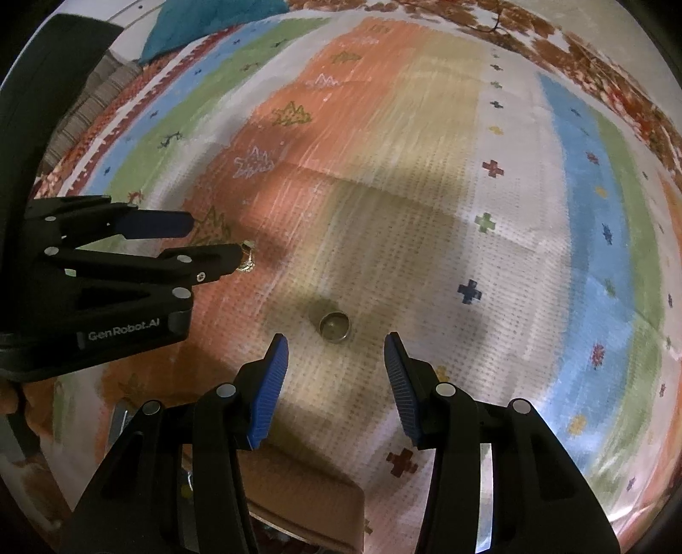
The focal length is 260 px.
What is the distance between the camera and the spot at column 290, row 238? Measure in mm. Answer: 177 mm
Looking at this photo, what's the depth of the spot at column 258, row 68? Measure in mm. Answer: 258 mm
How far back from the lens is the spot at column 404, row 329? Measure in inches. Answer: 6.0 in
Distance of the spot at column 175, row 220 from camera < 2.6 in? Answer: no
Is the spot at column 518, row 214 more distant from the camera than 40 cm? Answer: no
